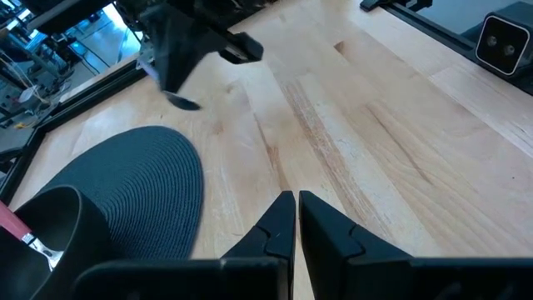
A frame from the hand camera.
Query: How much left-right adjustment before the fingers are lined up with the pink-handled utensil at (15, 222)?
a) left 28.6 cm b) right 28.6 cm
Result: a)
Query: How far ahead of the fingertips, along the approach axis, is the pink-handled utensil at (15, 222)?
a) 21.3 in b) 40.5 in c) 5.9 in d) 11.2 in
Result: c)
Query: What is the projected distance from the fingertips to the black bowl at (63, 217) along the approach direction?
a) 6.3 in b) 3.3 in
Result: a)
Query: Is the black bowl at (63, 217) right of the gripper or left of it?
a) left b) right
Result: a)
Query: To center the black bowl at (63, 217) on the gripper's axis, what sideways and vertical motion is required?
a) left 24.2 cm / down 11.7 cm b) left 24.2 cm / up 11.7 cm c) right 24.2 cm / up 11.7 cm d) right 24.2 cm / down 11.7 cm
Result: a)
